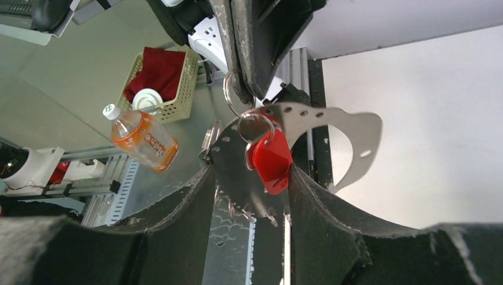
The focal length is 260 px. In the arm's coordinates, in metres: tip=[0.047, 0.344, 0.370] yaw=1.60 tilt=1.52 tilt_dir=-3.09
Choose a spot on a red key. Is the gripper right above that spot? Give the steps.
Red key: at (271, 154)
Where the gripper would land: (250, 171)
Gap right in the image ≈ 0.018 m
Gap up in the image ≈ -0.006 m (measured parallel to the ground, though from here the point appears above the landing spot)
Image right, in the arm's axes = (cos(yaw), sin(yaw)) = (cos(1.60), sin(1.60)) = (-0.029, 1.000)
Image up, in the arm's axes = (-sin(yaw), cos(yaw)) = (-1.000, -0.029)
Move = gap right × image right + gap up × image up = 0.018 × (-0.029, 1.000) + (-0.006) × (-1.000, -0.029) = (0.005, 0.018) m
Goal = tip + move = (0.047, 0.344) + (0.005, 0.018) = (0.052, 0.362) m
Distance to move = √(0.005² + 0.018²) = 0.019 m
Lined up (within 0.02 m)? 0.019 < 0.02, so yes
